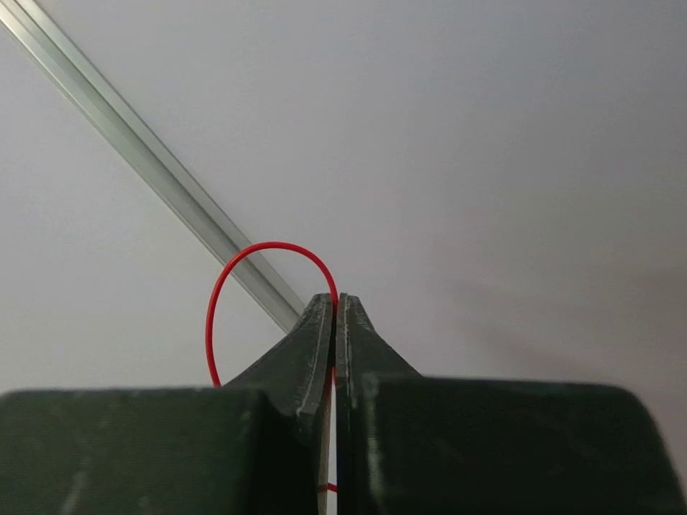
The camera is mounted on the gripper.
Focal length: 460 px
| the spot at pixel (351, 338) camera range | 4.1 in |
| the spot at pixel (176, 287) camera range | 16.7 in |
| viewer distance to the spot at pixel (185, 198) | 15.9 in |
